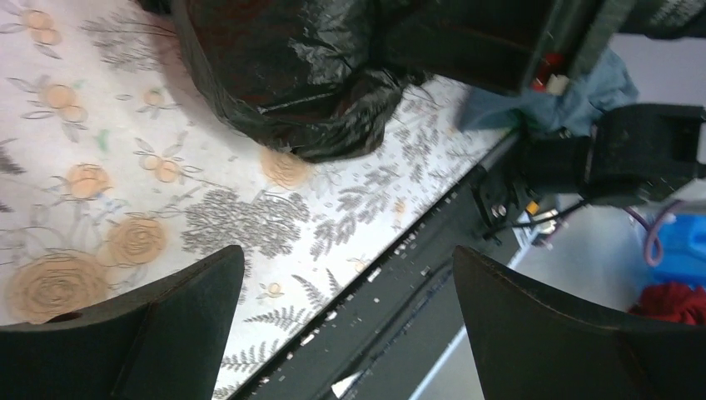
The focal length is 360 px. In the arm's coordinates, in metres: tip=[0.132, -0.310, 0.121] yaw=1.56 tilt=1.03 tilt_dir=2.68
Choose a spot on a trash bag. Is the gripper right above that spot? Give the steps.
Trash bag: at (290, 81)
Going straight down, the gripper lands at: (253, 232)
Error right in the image: about -0.009 m (measured in the arm's xy plane; from this camera angle, the point appears right of the landing spot)
Error up in the image: about 0.080 m
Image right, in the arm's axes = (cos(yaw), sin(yaw)) = (cos(1.56), sin(1.56)) = (0.011, 1.000)
Image up, in the arm's axes = (-sin(yaw), cos(yaw)) = (-1.000, 0.011)
Move = error right * image right + error up * image up = -0.009 * (0.011, 1.000) + 0.080 * (-1.000, 0.011) = (-0.080, -0.008) m
Target = tip + move = (0.132, -0.310) + (-0.080, -0.008) = (0.052, -0.318) m
Distance to move = sqrt((-0.080)^2 + (-0.008)^2) = 0.080 m
Lined up (within 0.02 m)? 0.080 >= 0.02, so no
